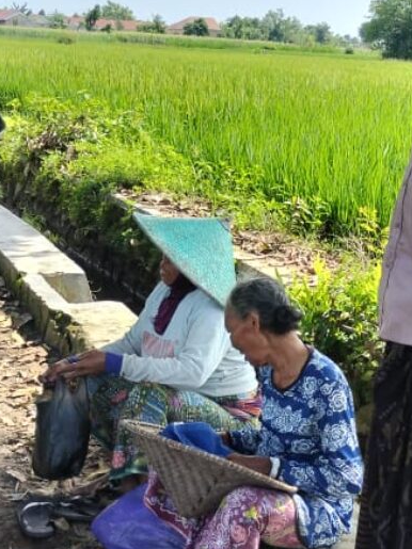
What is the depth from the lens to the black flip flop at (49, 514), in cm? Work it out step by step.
Opposite edges: (17, 516), (97, 513)
Actual size parallel to the image plane ≈ 26.4 cm
Apparent size = √((97 − 17)² + (516 − 513)²) = 80 px
Focal length ≈ 920 px
Distance from the camera = focal length × actual size / apparent size = 920 × 26.4 / 80 = 303.6 cm
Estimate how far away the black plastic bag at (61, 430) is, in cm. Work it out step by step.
Opposite edges: (66, 381), (58, 480)
Actual size parallel to the image plane ≈ 32.9 cm
Apparent size = √((66 − 58)² + (480 − 381)²) = 99 px
Distance from the camera = focal length × actual size / apparent size = 920 × 32.9 / 99 = 305.7 cm
